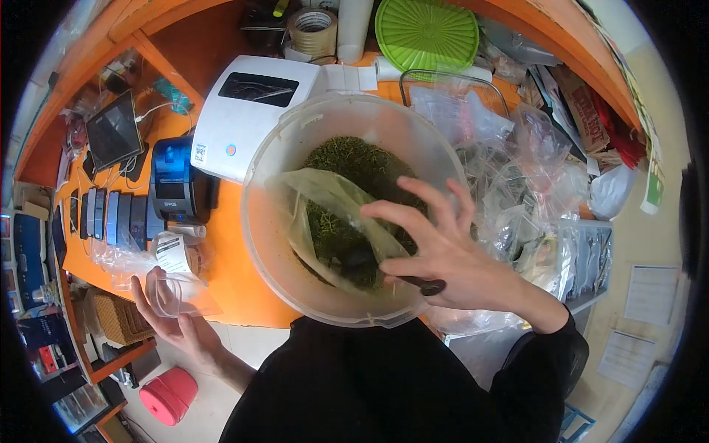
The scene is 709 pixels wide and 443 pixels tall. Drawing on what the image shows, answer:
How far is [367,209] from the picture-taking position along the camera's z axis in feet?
0.602

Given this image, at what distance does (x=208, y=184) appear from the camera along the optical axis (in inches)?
16.12

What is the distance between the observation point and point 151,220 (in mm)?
407

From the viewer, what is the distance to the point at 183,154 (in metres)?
0.334

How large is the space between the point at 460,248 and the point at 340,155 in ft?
0.730

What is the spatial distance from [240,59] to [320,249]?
13.81 inches

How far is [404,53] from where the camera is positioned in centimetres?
39.1

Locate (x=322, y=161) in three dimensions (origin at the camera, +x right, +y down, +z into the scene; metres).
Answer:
(-0.041, -0.088, 0.337)

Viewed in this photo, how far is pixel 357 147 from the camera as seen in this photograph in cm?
33.1

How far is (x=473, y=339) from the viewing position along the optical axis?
43.0cm

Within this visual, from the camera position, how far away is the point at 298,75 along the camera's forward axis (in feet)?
0.949

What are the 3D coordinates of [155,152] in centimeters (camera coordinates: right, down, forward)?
(-39.9, -13.9, 32.5)

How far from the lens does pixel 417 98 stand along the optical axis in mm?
433

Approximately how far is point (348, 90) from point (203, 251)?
48.5 cm

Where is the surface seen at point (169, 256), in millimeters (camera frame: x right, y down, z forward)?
(-350, 72, 337)
